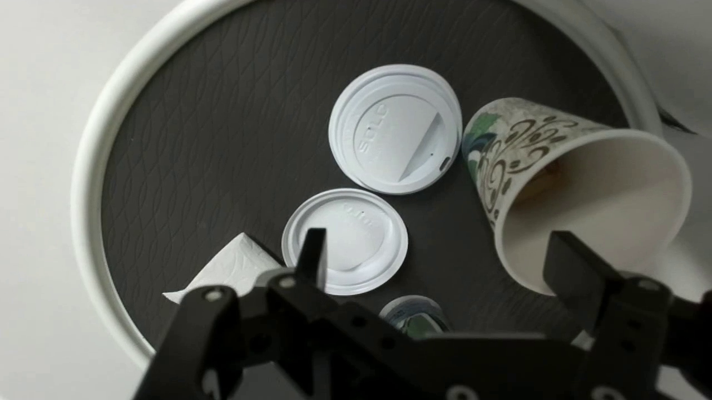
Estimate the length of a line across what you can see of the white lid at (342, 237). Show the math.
Real size ≈ 9.3 cm
Edge pixels: (299, 207), (394, 274)
Size in pixels = sqrt((394 - 299)^2 + (274 - 207)^2) = 116 px
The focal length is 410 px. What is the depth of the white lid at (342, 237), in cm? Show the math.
Depth = focal length * real size / size in pixels = 410 * 9.3 / 116 = 32.9 cm
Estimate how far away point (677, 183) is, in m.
0.179
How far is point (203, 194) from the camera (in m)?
0.296
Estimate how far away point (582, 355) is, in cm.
8.6
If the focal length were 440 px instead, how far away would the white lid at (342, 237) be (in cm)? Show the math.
Depth = focal length * real size / size in pixels = 440 * 9.3 / 116 = 35.3 cm
